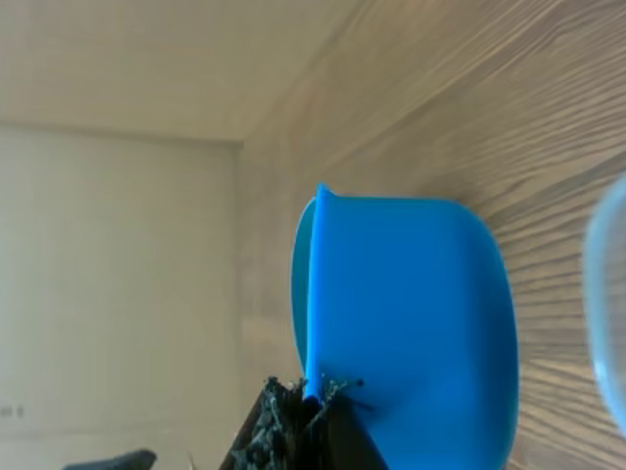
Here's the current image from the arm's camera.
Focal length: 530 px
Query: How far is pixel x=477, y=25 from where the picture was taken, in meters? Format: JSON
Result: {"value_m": 0.399}
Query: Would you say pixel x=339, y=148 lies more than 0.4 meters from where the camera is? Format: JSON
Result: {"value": true}
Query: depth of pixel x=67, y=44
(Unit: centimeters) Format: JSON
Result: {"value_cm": 70.6}
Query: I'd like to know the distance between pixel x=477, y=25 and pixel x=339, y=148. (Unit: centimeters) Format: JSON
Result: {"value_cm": 27.5}
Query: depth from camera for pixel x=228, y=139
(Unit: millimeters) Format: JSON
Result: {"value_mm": 1141}
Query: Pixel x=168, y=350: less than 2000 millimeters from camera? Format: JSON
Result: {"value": true}
